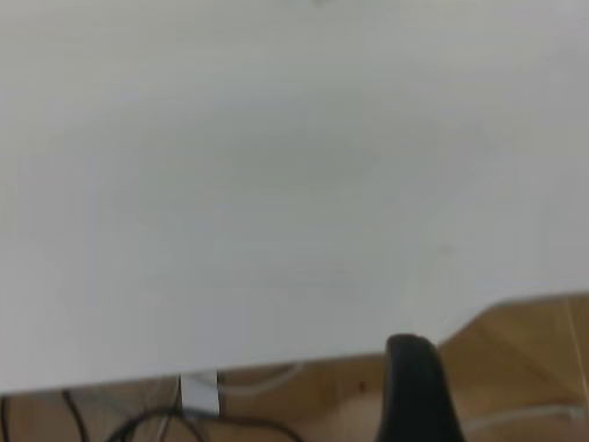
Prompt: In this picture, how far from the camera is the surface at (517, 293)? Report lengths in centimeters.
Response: around 45.0 cm

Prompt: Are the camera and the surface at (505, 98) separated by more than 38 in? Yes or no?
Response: no

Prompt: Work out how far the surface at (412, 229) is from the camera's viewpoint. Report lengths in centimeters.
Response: around 46.4 cm

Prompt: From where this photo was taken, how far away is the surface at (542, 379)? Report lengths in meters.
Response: around 1.225 m

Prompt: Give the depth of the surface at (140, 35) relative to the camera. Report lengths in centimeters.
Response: around 50.9 cm

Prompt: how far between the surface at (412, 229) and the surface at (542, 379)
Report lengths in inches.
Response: around 34.5 in

